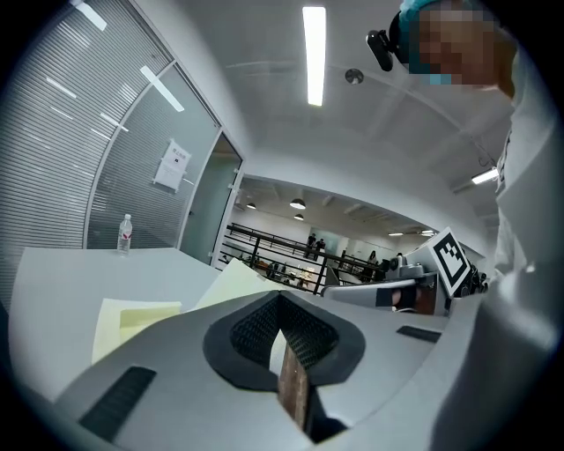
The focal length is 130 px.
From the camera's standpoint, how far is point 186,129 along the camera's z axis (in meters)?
1.072

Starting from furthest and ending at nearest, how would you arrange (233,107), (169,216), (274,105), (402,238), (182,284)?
(402,238) → (274,105) → (233,107) → (169,216) → (182,284)

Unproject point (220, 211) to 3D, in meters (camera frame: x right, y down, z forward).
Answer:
(-1.062, -0.244, 2.274)

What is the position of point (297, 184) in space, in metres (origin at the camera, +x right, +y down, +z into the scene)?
(0.316, -0.737, 2.323)

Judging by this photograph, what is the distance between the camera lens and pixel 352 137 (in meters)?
2.253

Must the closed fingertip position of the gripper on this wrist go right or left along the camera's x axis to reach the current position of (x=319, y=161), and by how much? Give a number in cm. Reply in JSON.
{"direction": "right", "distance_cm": 73.4}

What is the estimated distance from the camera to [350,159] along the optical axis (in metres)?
2.217

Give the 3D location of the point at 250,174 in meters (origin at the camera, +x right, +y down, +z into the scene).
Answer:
(-0.567, -0.987, 2.469)

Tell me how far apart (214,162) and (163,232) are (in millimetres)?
1559

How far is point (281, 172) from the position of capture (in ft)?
7.796

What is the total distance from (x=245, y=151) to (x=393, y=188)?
9.574 feet

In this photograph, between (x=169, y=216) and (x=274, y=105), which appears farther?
(x=274, y=105)

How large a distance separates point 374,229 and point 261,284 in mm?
4687

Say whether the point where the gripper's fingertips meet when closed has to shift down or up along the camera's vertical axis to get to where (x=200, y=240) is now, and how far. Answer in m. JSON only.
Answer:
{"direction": "down", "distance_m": 0.232}

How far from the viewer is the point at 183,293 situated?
440mm

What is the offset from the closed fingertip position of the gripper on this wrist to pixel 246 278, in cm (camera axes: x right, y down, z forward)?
(-11.0, 11.0, 27.4)

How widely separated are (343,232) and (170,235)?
4193mm

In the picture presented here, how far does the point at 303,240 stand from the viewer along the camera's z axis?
156.71 inches

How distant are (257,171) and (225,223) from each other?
1164 millimetres

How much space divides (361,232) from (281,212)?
2.662 meters

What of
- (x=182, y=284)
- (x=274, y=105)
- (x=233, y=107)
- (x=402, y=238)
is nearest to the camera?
(x=182, y=284)

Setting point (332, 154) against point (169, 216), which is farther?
point (332, 154)

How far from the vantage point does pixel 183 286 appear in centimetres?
48.4

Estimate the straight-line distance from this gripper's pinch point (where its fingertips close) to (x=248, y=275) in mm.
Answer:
317

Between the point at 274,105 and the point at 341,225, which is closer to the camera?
the point at 274,105

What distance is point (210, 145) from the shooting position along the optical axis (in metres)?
1.483

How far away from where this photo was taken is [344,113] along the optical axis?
191.9 centimetres
